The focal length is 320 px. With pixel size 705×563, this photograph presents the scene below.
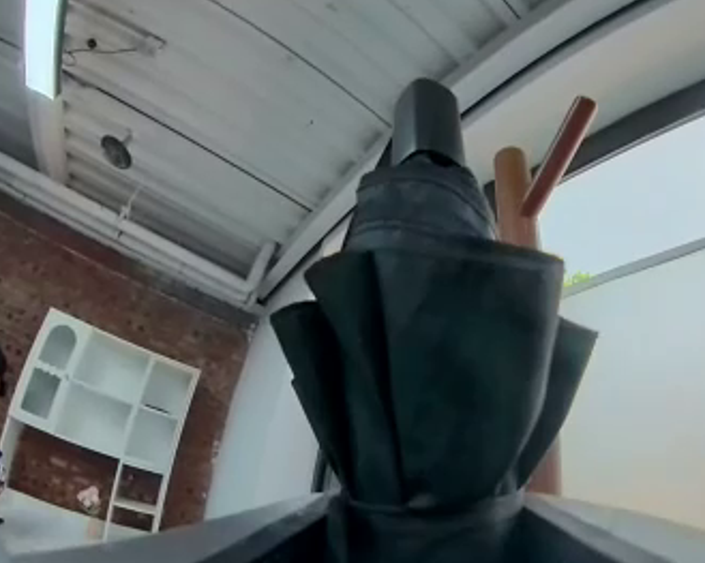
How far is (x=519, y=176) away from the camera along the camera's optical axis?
0.793 ft

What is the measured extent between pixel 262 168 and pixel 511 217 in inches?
76.75

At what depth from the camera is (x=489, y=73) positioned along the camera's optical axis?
39.93 inches

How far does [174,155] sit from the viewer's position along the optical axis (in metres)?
1.994

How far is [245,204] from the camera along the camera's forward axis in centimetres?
225.0

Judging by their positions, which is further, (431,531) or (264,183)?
(264,183)

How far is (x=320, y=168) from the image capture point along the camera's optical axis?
1.854 meters

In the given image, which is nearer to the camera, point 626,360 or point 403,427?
point 403,427

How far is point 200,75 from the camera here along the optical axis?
1511 millimetres

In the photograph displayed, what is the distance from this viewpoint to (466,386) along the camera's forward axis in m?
0.062

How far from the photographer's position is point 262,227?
2422 millimetres

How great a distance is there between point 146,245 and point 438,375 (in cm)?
255.9

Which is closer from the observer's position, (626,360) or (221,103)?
(626,360)

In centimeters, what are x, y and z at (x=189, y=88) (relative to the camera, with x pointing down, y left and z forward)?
(-99.5, 85.8, 157.7)

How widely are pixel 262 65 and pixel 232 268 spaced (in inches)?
71.46

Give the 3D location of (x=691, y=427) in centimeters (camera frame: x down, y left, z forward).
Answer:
(26.7, -66.1, 37.8)

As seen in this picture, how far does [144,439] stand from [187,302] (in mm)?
1086
